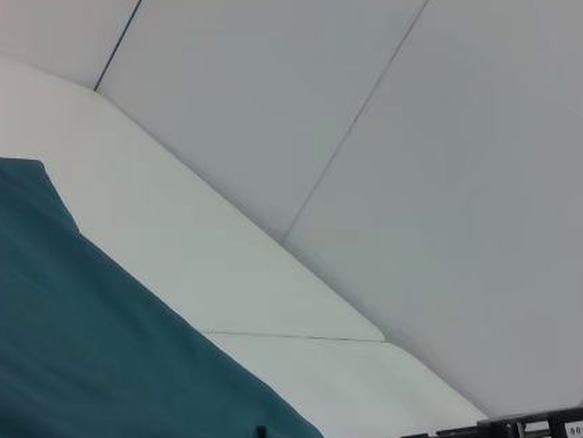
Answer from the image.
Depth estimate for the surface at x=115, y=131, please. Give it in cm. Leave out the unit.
104.8
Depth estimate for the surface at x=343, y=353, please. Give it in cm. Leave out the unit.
77.5
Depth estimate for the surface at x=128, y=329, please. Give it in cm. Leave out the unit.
54.8
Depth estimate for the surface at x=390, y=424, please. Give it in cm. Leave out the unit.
67.3
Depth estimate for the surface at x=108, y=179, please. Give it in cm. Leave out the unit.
84.6
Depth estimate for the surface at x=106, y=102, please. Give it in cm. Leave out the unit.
116.9
